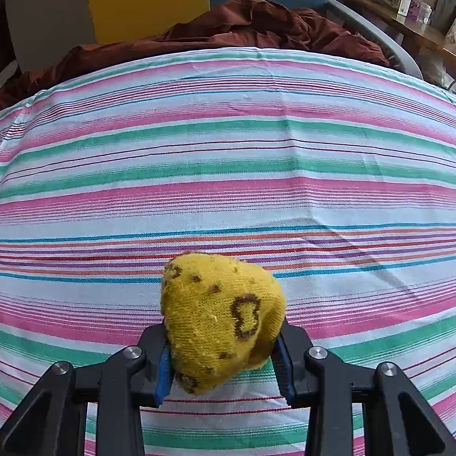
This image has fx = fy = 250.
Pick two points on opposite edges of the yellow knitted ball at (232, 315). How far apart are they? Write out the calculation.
Actual size ~ 4.6 cm
Edges: (165, 329), (286, 304)
Apparent size = sqrt((286 - 165)**2 + (329 - 304)**2) = 124 px
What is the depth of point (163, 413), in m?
0.11
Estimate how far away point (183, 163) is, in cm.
18.0
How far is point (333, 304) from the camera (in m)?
0.14
